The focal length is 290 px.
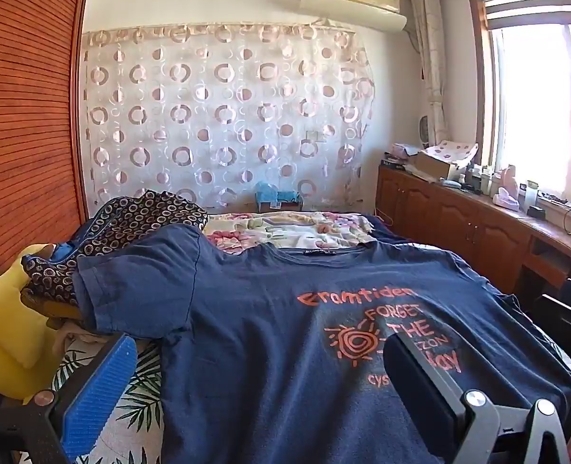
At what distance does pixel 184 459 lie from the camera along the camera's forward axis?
15.3 centimetres

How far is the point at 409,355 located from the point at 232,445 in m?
0.164

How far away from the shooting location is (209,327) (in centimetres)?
30.7

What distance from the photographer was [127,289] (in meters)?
0.261

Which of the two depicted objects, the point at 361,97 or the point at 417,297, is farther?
the point at 361,97

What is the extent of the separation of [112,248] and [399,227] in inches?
80.79

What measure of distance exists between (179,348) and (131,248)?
0.486ft

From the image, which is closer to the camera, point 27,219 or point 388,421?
point 388,421

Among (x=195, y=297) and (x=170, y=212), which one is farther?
(x=170, y=212)

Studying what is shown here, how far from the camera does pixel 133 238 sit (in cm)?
38.9

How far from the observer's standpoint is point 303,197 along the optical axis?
2.250 metres

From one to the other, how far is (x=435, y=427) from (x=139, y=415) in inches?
9.43

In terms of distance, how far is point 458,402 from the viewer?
0.062 metres

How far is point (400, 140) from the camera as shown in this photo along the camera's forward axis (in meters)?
2.276

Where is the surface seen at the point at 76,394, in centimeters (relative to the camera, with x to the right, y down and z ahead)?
(-5.9, 4.6, 5.8)

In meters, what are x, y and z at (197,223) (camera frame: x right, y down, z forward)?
(-0.140, -0.015, 0.454)

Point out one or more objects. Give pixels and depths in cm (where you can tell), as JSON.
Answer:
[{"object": "navy T-shirt", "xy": [266, 315], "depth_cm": 34.0}, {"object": "dark ring-patterned garment", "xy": [122, 230]}, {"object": "yellow plush toy", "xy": [4, 339]}, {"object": "floral quilt", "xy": [290, 225], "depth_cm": 141.4}, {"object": "slatted wardrobe", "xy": [4, 124]}]

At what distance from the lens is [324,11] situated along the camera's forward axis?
5.675 feet
